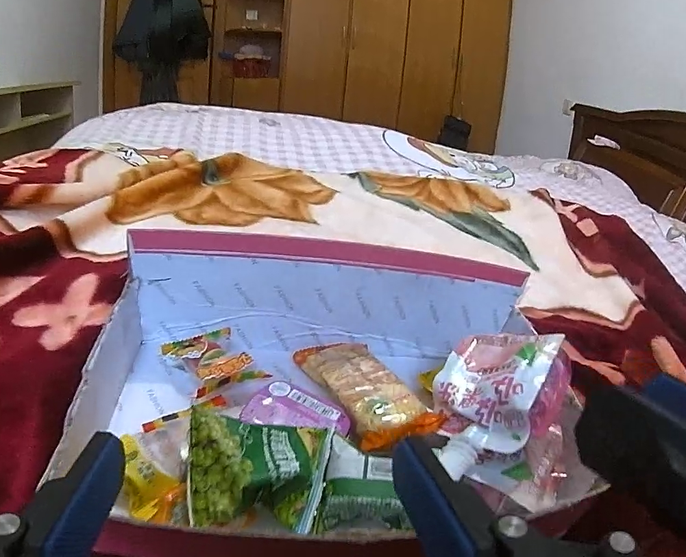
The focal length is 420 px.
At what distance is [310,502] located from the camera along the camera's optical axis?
174 mm

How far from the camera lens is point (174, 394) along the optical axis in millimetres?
237

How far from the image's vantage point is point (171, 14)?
96.75 inches

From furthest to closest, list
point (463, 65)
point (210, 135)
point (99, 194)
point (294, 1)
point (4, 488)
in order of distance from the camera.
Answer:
point (463, 65)
point (294, 1)
point (210, 135)
point (99, 194)
point (4, 488)

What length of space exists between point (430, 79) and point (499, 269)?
9.389ft

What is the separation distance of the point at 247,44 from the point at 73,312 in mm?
3113

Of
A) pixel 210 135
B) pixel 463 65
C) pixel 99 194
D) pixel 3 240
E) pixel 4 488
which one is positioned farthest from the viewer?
pixel 463 65

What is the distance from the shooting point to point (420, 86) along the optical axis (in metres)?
2.73

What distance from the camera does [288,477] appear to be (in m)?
0.17

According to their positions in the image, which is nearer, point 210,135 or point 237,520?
point 237,520

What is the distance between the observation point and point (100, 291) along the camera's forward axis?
294mm

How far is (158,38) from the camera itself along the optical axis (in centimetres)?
251.5

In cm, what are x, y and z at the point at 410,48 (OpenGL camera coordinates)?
(53.6, 159.3, -259.7)

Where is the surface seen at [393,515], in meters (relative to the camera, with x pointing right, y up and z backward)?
(0.027, -0.104, -0.167)

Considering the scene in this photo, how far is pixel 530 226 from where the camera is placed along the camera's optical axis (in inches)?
27.69

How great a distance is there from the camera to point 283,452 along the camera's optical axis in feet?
0.59

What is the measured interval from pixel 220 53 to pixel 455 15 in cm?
176.0

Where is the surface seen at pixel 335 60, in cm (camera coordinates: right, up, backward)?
(1.5, 146.4, -256.6)

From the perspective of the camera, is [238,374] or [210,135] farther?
[210,135]

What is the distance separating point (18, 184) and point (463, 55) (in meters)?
3.04

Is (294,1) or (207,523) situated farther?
(294,1)

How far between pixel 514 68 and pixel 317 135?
251.2cm

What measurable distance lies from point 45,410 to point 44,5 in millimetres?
2731
